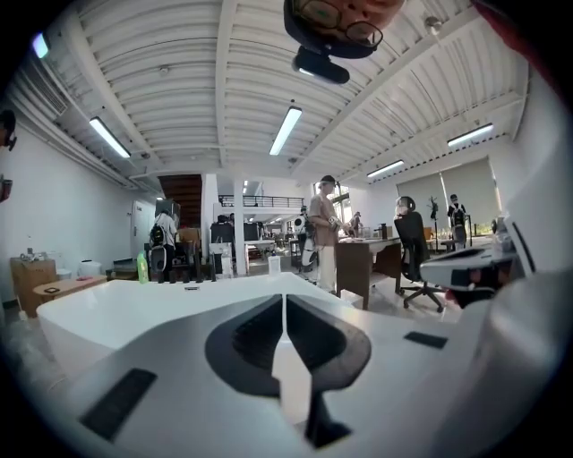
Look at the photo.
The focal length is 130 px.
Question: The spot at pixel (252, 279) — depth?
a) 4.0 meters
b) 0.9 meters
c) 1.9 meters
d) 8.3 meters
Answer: b

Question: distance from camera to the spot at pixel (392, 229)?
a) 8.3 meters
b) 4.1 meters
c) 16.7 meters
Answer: b

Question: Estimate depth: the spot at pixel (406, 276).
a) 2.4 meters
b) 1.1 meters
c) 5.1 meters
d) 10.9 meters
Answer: b

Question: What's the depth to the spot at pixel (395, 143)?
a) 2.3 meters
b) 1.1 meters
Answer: a

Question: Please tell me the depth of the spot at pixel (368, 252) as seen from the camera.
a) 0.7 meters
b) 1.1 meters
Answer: b

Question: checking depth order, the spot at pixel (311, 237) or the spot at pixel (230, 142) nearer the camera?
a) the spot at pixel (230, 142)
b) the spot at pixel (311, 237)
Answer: b

